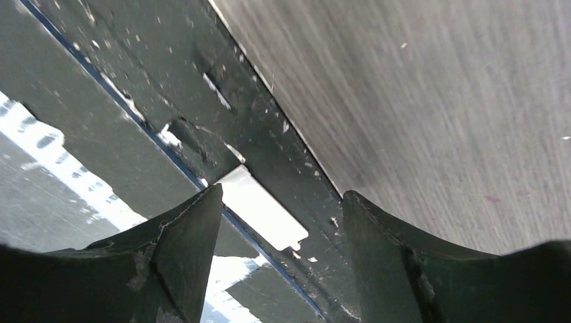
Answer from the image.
Say how much deeper pixel <281, 260> sits than pixel <251, 171>. (Unit: centimetres) Tell me briefly.
=> Roughly 3.5 cm.
Estimate the distance between the camera and pixel <527, 52>. (Unit: centimetres) Answer in a sentence.
=> Its depth is about 11.7 cm.
Using depth, how far is pixel <251, 171> from pixel <281, 260>, in centimetres? Tell me briefly.
=> Approximately 7.0 cm.
From where the camera is, is pixel <536, 118> the more distant one compared to pixel <89, 195>? Answer yes or no.
=> No.
Tell me the distance from the viewpoint to pixel <402, 138>. (Unit: centimetres) Answer in a sentence.
=> The camera is 14.0 cm from pixel <402, 138>.
How far does pixel <89, 195> sit from pixel <402, 138>, in centimetres? Tell me briefly.
=> approx 17.3 cm
How far apart are pixel <536, 118> and pixel <527, 52> in real space, point to point, in centimetres? Tell me briefly.
=> 3.3 cm
In this picture, how far from the camera is pixel <363, 309>, in centimetres? Answer in a sentence.
=> The camera is 11.0 cm from pixel <363, 309>.
